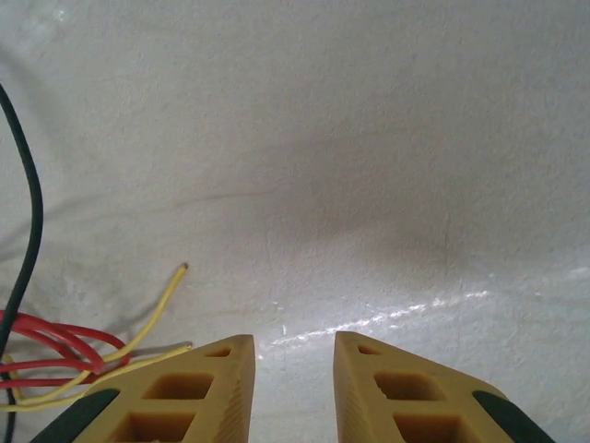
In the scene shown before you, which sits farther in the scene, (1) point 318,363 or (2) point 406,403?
(1) point 318,363

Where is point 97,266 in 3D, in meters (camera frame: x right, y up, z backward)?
(-0.081, -0.019, -0.150)

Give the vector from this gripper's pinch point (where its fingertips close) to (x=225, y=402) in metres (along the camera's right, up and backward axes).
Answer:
(-0.012, 0.003, 0.033)

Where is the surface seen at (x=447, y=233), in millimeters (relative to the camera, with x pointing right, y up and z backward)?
(47, -4, -110)

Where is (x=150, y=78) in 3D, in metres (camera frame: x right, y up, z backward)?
(-0.048, 0.048, -0.122)

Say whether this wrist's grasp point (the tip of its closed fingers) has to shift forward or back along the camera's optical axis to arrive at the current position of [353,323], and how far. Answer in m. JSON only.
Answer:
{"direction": "forward", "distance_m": 0.033}

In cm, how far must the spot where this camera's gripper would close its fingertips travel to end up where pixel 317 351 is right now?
4.3

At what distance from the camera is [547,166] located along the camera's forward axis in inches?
3.89

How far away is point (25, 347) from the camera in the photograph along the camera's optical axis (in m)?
0.175

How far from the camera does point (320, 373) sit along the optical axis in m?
0.135

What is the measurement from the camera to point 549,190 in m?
0.100

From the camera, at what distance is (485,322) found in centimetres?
11.4

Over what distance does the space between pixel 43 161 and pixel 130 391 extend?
0.389ft

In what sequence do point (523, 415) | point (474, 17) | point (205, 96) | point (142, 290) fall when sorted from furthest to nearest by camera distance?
point (142, 290) > point (205, 96) > point (474, 17) > point (523, 415)

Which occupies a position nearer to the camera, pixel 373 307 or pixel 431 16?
pixel 431 16

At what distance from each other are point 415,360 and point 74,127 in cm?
13.9

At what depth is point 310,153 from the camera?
0.115 m

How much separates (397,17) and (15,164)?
0.506 feet

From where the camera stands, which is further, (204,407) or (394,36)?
(394,36)

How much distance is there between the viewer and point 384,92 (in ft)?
0.343

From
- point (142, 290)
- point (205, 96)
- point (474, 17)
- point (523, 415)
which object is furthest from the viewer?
point (142, 290)

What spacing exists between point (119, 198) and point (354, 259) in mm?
91

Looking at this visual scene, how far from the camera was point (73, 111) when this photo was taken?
0.438ft

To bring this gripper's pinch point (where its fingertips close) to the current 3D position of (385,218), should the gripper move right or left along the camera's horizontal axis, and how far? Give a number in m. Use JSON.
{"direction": "right", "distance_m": 0.028}

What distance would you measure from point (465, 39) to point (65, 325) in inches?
7.29

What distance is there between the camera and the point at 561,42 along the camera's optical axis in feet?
0.299
